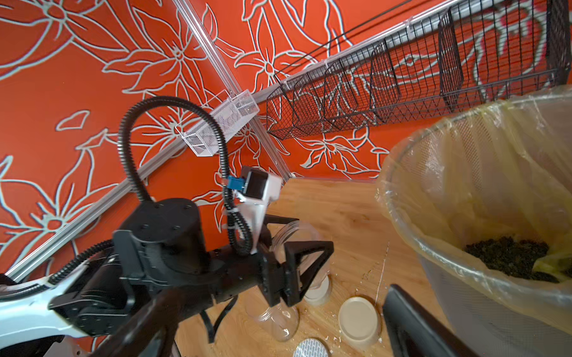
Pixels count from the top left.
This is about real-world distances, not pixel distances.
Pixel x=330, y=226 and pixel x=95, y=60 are 0.836 metres apart.
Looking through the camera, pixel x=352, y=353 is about 0.421 metres away.
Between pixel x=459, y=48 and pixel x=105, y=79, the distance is 0.888 metres.
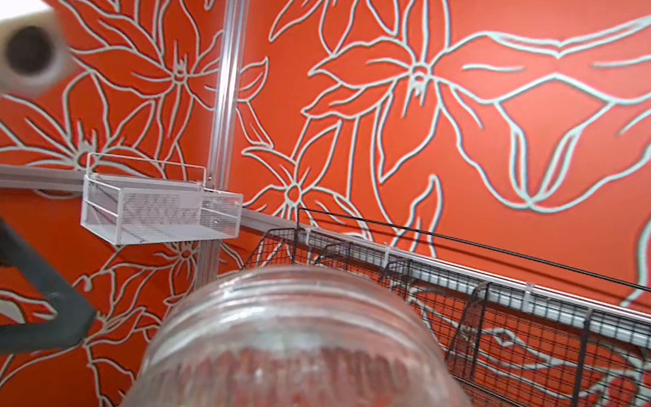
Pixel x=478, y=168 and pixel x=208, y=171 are 0.581 metres apart.
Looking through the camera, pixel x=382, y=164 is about 0.650 metres away.
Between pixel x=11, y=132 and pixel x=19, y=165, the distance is 0.048 metres.
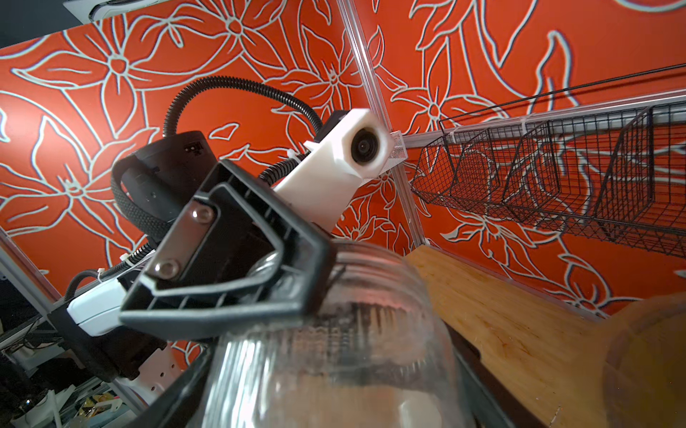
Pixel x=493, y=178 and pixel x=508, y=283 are 0.277 metres apart.
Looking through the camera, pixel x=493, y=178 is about 0.565 metres away.
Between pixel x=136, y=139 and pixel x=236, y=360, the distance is 0.751 metres.
